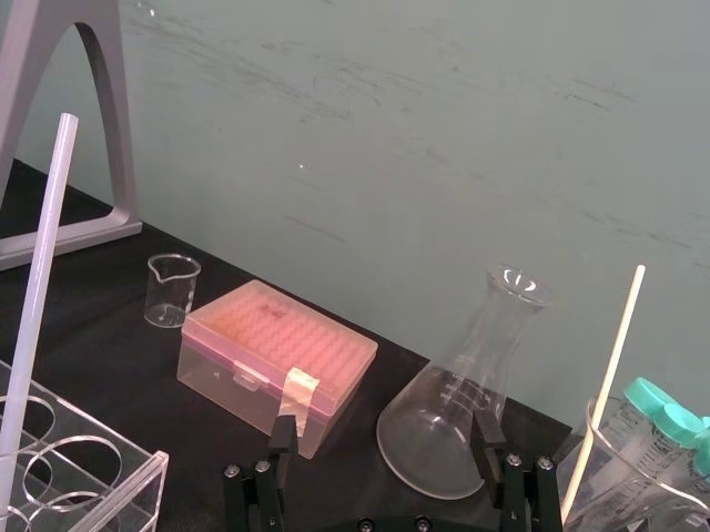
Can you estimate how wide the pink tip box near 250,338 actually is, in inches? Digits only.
4.6
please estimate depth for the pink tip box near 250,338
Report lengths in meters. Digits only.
0.293
